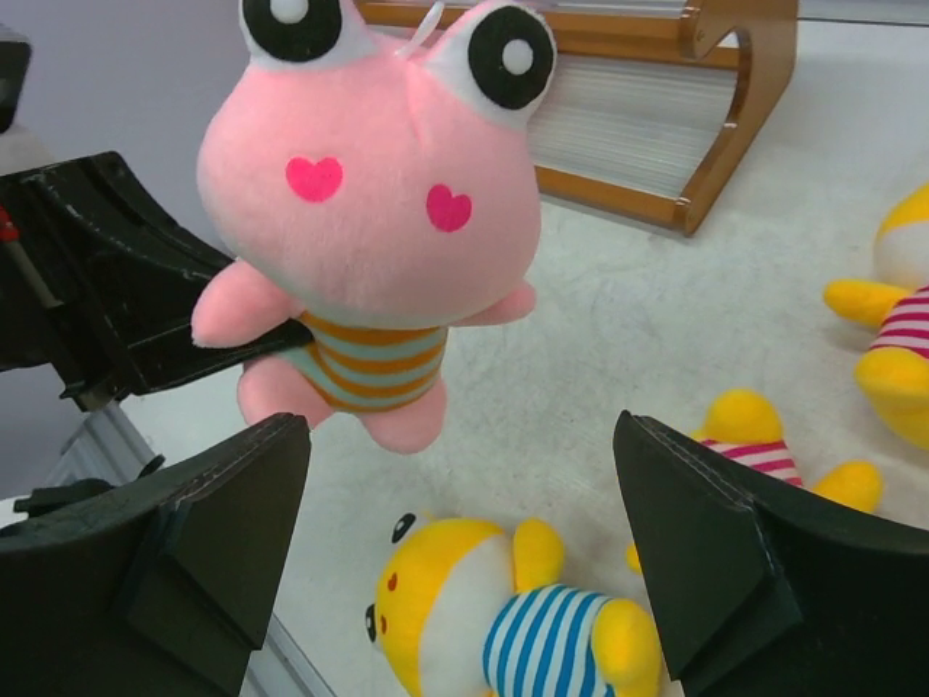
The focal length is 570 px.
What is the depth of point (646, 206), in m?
0.468
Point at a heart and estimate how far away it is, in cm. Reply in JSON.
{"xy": [450, 211], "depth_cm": 17.8}
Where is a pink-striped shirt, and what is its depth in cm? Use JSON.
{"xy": [770, 458], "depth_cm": 31.5}
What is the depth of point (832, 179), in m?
0.434
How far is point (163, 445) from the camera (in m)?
0.637
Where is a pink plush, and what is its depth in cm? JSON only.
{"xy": [369, 188], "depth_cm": 17.1}
